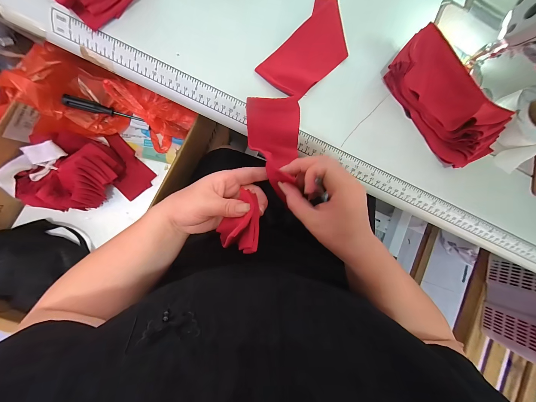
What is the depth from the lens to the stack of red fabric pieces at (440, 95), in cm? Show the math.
Edges: (399, 50), (490, 152)
True size across the view ≈ 17.6 cm
Size in the image = sqrt((490 - 399)^2 + (152 - 50)^2) = 137 px
Focal length ≈ 230 px
Distance from the camera = focal length * true size / size in the image = 230 * 17.6 / 137 = 29.5 cm
